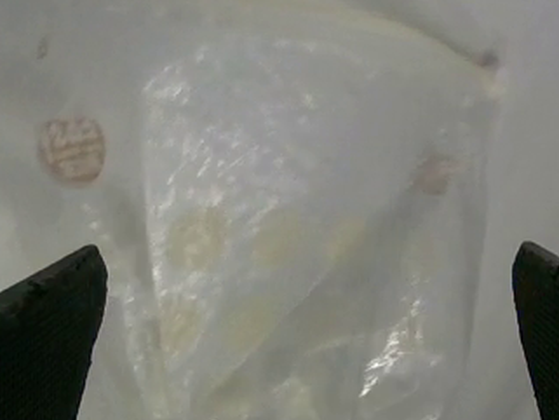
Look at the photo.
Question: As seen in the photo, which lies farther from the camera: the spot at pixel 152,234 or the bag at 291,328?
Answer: the bag at 291,328

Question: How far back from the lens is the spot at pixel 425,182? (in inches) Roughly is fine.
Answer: 13in

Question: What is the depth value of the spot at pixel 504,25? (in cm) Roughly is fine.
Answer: 32cm

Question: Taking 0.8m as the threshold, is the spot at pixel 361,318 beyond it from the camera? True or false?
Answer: false

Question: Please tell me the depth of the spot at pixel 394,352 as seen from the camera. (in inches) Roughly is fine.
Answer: 16in

